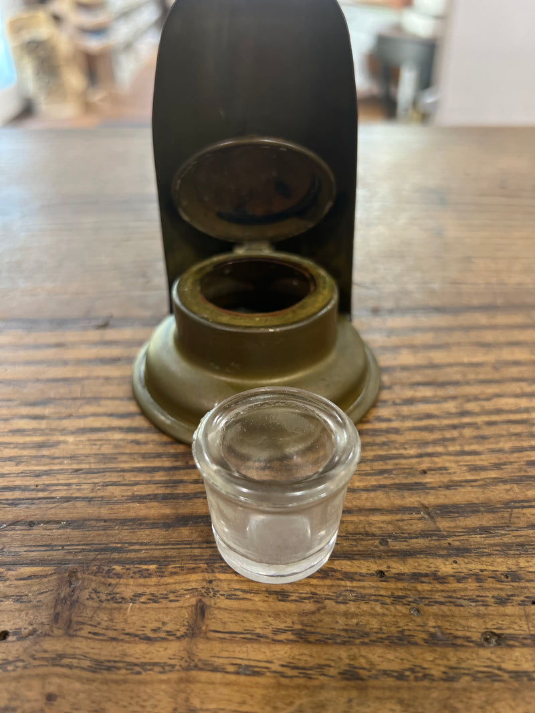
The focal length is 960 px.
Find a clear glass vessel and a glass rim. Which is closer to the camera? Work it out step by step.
Clear glass vessel: pixel (275, 479), depth ≈ 26.2 cm
Glass rim: pixel (277, 488), depth ≈ 23.2 cm
Comparison: 23.2 < 26.2
Answer: glass rim
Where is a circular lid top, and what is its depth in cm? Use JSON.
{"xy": [254, 190], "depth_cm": 30.4}
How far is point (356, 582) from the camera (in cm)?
24.4
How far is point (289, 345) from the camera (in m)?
0.278
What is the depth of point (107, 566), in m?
0.248
